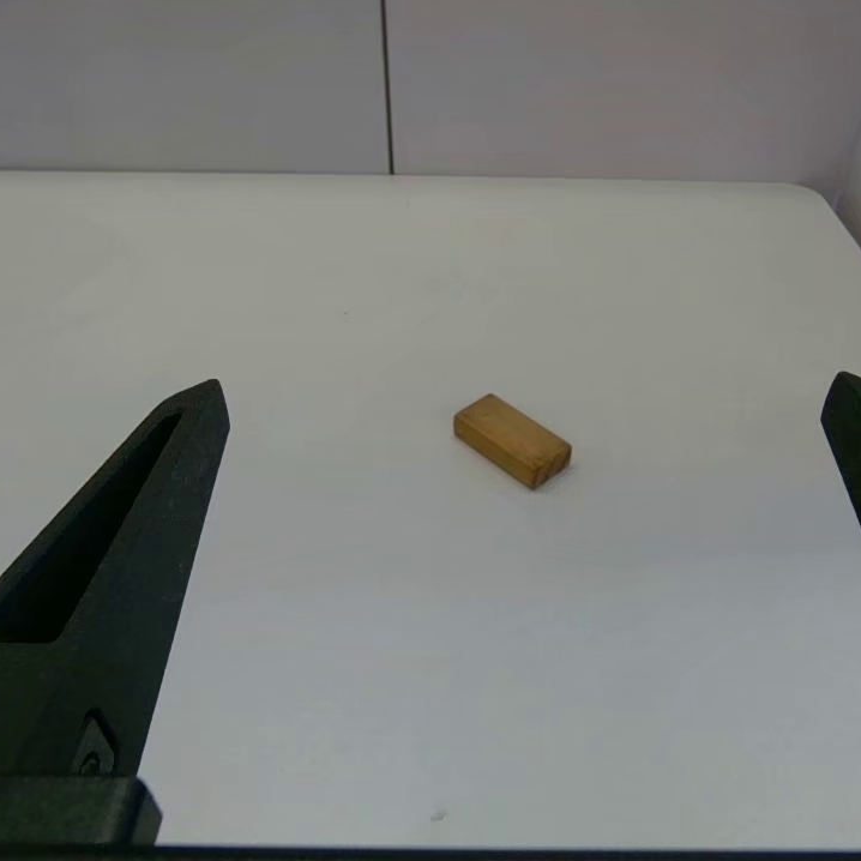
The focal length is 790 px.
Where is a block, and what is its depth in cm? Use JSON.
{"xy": [505, 437], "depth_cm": 39.9}
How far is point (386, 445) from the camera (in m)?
0.42
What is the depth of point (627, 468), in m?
0.41
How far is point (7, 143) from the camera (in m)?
0.66
